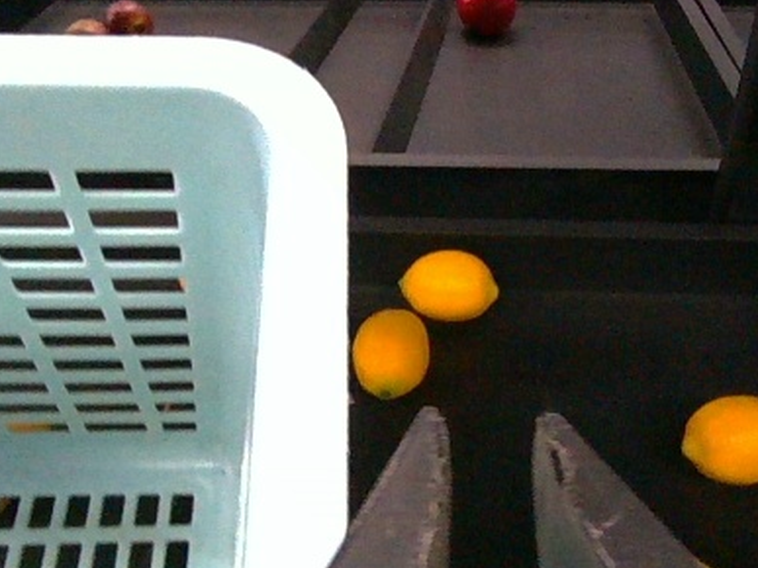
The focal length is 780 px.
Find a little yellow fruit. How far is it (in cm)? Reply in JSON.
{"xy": [392, 341], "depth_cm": 66.7}
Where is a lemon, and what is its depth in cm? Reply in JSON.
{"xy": [741, 439], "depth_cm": 58.2}
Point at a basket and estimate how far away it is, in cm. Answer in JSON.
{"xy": [71, 243], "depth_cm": 23.1}
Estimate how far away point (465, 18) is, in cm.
127.6
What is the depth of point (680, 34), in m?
1.19
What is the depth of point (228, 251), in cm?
23.5
